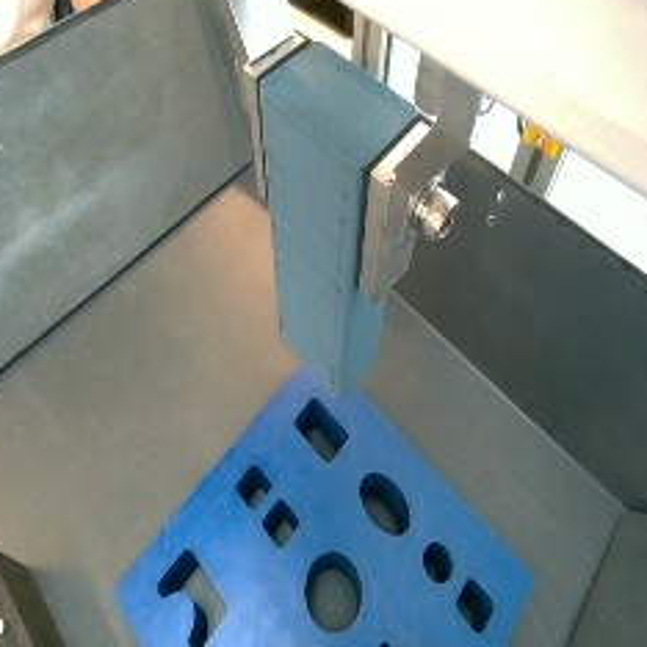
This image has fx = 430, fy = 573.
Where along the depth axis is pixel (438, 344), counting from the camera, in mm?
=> Somewhere near 481 millimeters.
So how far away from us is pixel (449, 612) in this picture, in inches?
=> Close to 12.7 inches.
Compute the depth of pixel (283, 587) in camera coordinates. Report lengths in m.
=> Estimated at 0.326 meters.
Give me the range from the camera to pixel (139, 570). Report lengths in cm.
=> 32.8 centimeters, roughly.
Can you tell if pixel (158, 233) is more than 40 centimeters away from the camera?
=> Yes
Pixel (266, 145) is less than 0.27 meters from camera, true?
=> Yes
